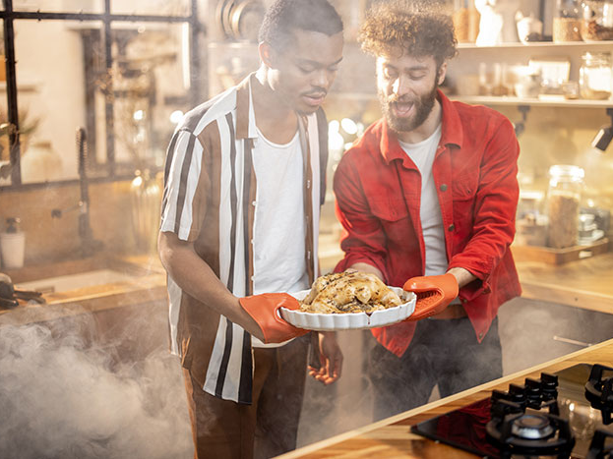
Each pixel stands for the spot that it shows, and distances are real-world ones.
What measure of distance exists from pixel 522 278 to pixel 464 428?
1.38m

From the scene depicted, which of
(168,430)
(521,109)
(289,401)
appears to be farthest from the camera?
(521,109)

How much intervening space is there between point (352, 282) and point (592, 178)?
151 cm

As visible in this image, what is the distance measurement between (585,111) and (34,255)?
2.00m

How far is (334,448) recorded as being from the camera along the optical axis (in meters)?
1.06

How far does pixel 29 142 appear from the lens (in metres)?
2.52

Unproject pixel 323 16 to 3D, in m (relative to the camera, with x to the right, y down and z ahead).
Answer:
(0.04, -0.53, 1.87)

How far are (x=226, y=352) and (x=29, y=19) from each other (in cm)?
136

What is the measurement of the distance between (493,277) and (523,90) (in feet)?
2.96

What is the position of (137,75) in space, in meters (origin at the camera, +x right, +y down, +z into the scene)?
(-0.62, -0.56, 2.75)

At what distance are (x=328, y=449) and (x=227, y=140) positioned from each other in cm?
87

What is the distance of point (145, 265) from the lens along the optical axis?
2.60 m

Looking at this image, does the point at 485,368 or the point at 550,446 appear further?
the point at 485,368

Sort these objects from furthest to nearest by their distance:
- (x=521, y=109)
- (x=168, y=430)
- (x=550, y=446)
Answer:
(x=521, y=109)
(x=168, y=430)
(x=550, y=446)

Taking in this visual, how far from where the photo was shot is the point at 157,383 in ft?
7.69

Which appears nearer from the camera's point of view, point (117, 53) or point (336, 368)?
point (336, 368)

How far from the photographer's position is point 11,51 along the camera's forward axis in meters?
2.38

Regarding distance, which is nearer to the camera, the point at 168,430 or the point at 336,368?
the point at 336,368

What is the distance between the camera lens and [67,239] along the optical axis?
2.68 meters

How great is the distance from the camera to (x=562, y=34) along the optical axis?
2463 millimetres

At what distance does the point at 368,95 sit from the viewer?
9.44 ft

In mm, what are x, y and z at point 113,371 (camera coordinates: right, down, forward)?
(-580, 426, 2270)

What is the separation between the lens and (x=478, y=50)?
2705 millimetres
